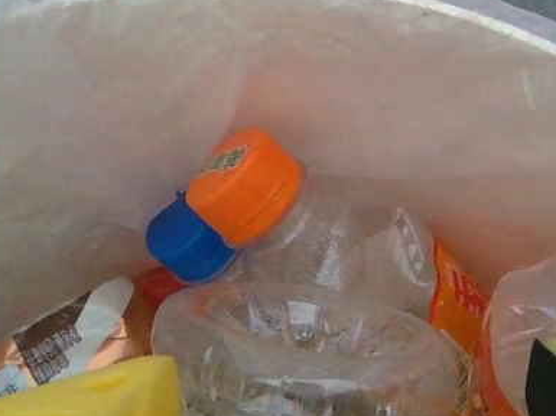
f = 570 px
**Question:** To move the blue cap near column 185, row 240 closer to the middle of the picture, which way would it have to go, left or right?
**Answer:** right

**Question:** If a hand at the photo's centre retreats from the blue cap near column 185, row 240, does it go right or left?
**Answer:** right

